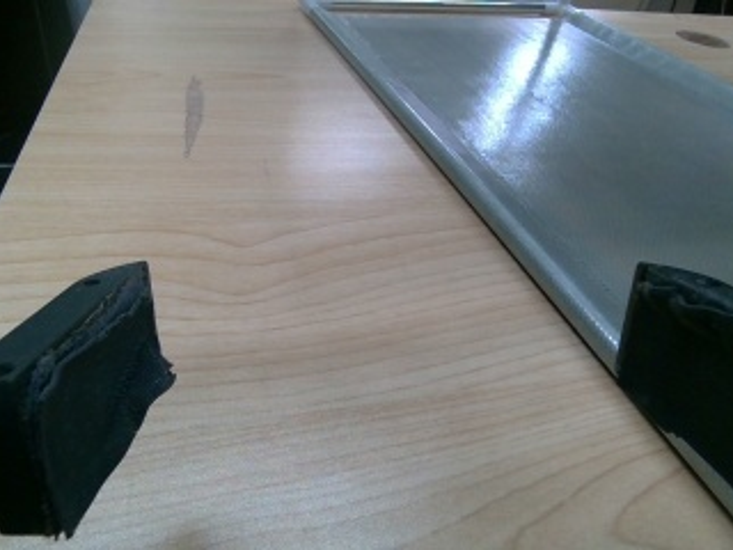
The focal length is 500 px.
Distance of the spot at <679, 509> from the lens? (in cm)
around 13.4 centimetres
What's the camera depth reading for the spot at <356, 429>? (in cm)
around 13.6 centimetres
camera to the spot at <172, 482> distance pls
(in cm)
around 11.8 centimetres
Calculate the distance from the spot at <172, 482> to the spot at <644, 122>. (in cm)
around 33.8 centimetres
